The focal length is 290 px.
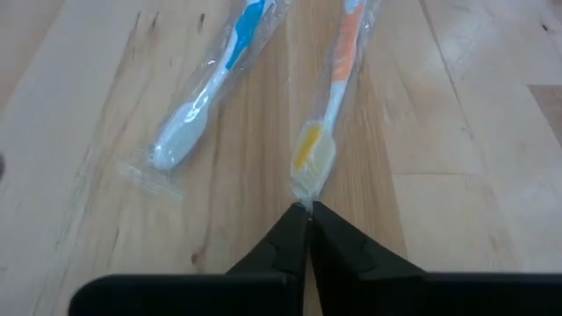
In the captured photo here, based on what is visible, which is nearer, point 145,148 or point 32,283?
point 32,283

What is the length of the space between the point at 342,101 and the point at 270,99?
3.6 cm

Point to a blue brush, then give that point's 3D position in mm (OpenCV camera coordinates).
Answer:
[211, 89], at (-33, -33, 131)

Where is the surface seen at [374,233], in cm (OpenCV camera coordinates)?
(3.6, 2.9, 11.1)

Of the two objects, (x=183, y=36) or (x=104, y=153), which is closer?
(x=104, y=153)

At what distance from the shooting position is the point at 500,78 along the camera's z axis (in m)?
0.155

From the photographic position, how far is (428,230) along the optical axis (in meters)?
0.113

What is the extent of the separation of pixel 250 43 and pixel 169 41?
43mm

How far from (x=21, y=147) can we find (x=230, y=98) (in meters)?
0.089

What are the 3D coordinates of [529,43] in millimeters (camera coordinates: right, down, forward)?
(149, -71, 171)

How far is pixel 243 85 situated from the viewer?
140mm

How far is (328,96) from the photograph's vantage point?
14.0 centimetres

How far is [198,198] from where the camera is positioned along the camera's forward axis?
0.368 ft

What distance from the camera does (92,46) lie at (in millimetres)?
145

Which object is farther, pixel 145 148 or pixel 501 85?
pixel 501 85

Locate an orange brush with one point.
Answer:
(333,92)

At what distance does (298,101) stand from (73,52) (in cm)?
11.7

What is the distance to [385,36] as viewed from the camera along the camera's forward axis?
164 millimetres

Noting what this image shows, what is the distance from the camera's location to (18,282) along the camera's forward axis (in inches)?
3.73
